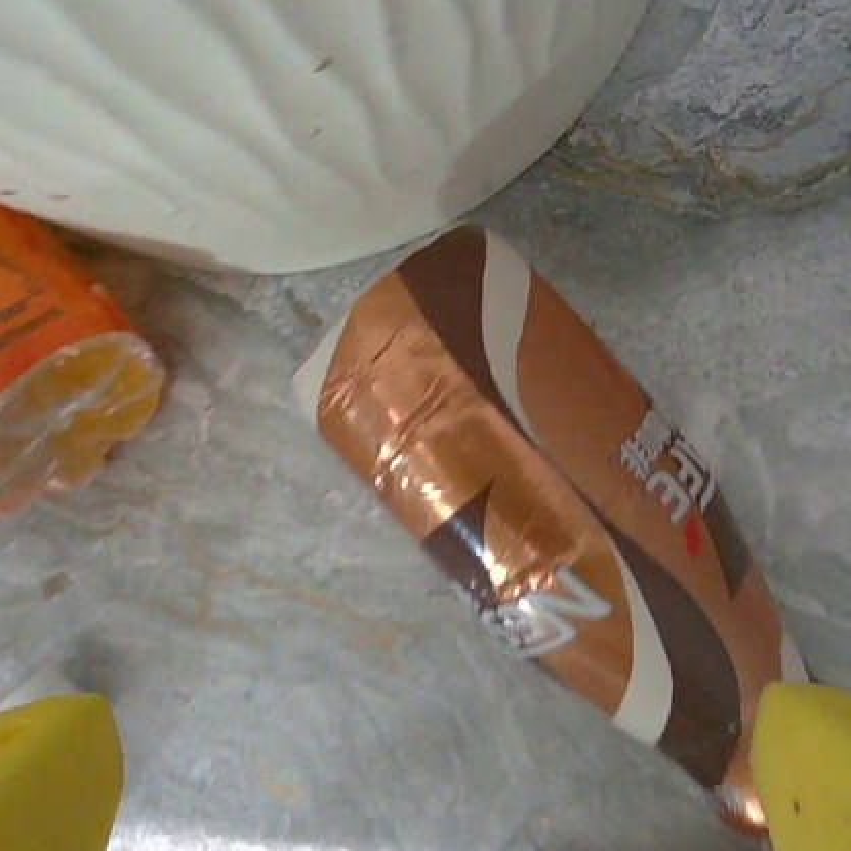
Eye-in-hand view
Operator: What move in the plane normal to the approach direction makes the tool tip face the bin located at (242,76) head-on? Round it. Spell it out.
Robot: Three centimetres to the left, seven centimetres up
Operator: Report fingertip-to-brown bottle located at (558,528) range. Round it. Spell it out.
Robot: Six centimetres
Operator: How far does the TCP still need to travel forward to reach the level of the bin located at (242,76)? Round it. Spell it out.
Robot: Five centimetres
